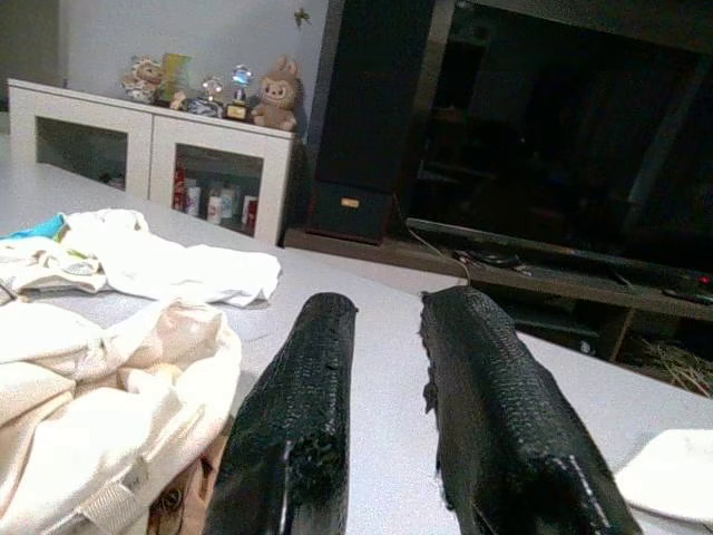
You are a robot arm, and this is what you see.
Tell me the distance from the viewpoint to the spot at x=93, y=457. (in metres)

Close to 0.172 metres.

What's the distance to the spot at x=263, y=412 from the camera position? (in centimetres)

6.2 centimetres.

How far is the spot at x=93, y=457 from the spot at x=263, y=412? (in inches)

~5.9 inches

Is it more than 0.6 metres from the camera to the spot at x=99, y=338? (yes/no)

no

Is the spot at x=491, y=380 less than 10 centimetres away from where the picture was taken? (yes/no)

yes

